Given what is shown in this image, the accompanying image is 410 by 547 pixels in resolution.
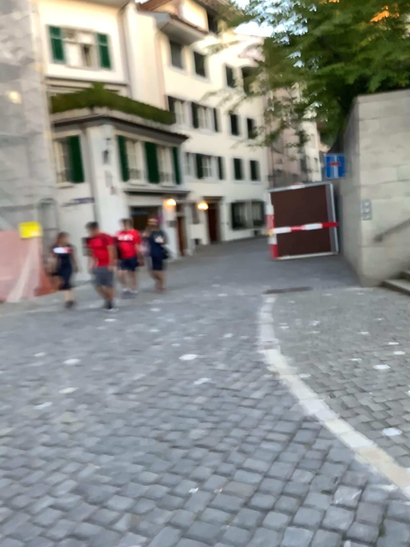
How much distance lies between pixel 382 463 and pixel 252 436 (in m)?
0.81

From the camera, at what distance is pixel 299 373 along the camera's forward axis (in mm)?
4090

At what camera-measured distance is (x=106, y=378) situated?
4.43 metres

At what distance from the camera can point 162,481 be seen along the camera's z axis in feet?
8.23

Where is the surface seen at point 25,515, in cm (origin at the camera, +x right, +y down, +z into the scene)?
(-90, 125, 231)

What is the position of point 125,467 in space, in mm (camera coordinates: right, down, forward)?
(-458, 1176, 2686)

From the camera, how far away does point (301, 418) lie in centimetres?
318

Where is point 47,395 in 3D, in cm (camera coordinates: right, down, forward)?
(-139, 113, 404)

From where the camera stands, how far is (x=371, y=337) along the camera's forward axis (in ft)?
15.8

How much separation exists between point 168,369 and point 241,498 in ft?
7.68

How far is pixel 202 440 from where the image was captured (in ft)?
9.69

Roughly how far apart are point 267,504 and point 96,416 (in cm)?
169

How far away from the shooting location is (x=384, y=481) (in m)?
2.38

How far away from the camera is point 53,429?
3.31 meters

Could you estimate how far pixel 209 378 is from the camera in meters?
4.20
